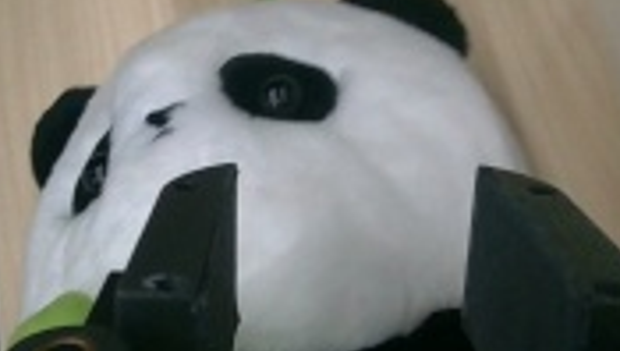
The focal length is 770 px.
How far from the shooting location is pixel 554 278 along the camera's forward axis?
78 millimetres

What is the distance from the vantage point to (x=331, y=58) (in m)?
0.183

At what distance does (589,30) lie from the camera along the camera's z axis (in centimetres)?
27.1

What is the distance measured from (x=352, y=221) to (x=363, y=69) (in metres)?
0.042

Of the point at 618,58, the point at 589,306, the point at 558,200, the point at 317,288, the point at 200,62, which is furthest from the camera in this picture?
the point at 618,58

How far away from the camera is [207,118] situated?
165 millimetres

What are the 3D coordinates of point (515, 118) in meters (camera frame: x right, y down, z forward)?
(0.070, -0.019, 0.266)

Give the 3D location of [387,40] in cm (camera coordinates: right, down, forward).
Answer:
(1.9, -3.3, 19.0)

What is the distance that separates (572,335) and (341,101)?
0.107m

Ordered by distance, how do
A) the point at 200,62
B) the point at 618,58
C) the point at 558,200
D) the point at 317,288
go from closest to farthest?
1. the point at 558,200
2. the point at 317,288
3. the point at 200,62
4. the point at 618,58

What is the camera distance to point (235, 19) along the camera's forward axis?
19.1 cm

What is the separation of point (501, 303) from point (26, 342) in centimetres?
5.4

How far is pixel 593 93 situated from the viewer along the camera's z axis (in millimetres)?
264

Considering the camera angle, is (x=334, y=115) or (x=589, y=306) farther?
(x=334, y=115)

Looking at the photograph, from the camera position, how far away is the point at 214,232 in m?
0.085

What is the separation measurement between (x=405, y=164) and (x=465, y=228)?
1.9 cm

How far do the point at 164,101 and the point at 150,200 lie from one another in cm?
2.9

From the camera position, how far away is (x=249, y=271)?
15.0 cm

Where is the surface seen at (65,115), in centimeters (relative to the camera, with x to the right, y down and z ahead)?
(-7.4, -1.8, 23.0)

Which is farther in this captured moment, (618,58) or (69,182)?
(618,58)

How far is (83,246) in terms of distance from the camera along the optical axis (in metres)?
0.163

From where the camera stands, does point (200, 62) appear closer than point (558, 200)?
No

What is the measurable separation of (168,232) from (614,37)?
0.210 metres
